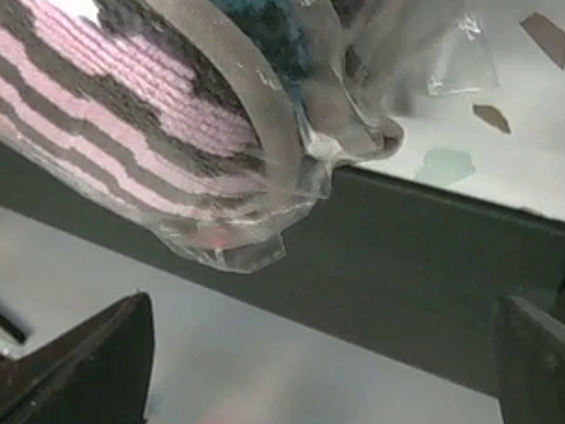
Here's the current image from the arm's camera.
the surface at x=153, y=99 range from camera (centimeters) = 12.1
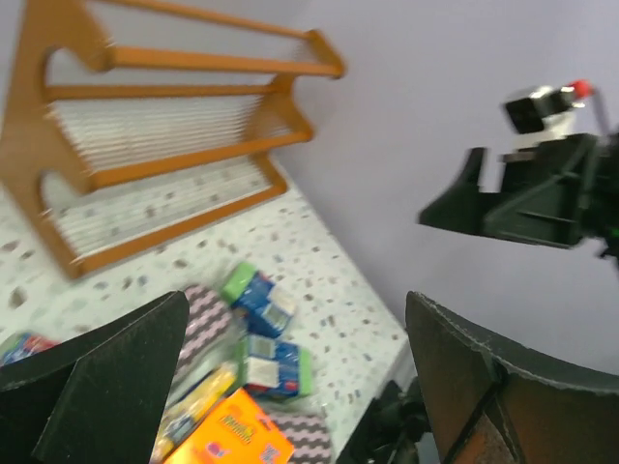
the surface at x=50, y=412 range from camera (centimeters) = 7.0
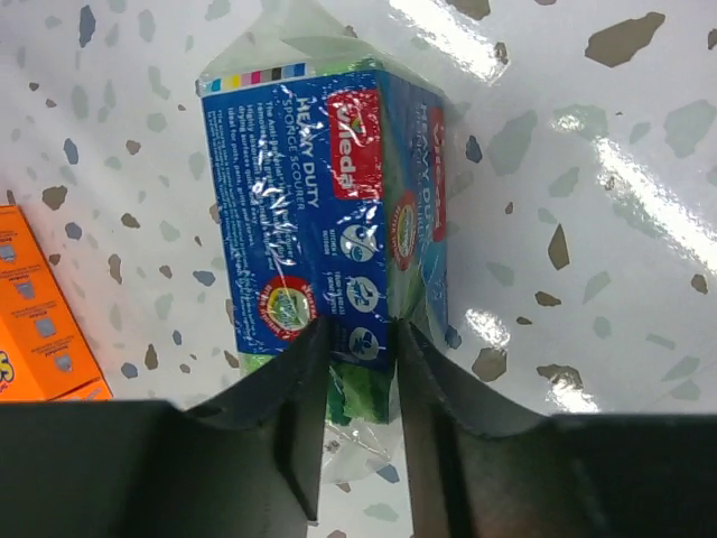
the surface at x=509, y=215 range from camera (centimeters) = 18.5
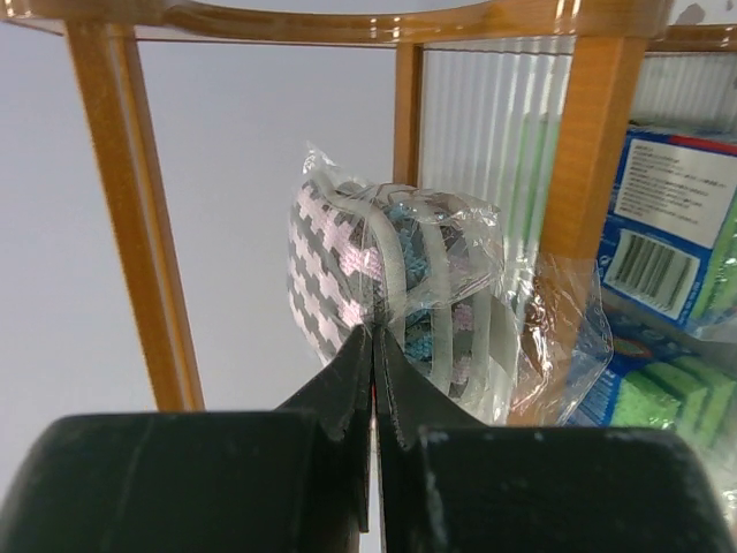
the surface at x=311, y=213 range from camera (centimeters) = 16.9
